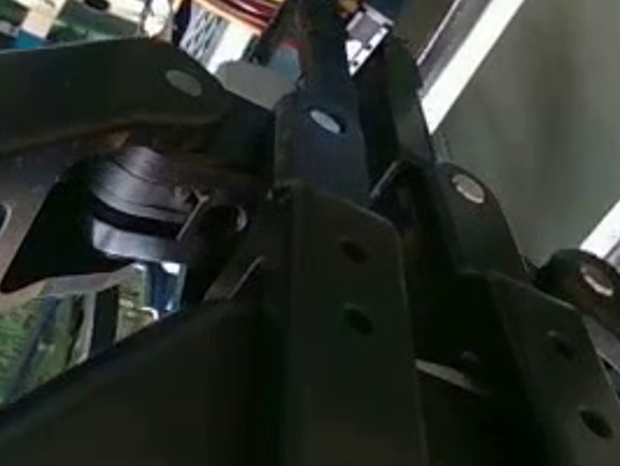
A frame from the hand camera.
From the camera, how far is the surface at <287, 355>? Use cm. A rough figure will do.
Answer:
The distance between the lens and the surface at <287, 355> is 8 cm.
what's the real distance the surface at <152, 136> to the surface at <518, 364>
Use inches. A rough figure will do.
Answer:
The real-world distance between the surface at <152, 136> and the surface at <518, 364> is approximately 2 in.
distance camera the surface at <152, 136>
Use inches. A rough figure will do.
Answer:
The camera sees the surface at <152, 136> at a depth of 4 in.
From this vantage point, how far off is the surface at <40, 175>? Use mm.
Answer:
Looking through the camera, the surface at <40, 175> is about 93 mm away.
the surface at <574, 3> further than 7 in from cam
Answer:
yep
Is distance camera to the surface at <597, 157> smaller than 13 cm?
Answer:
nope
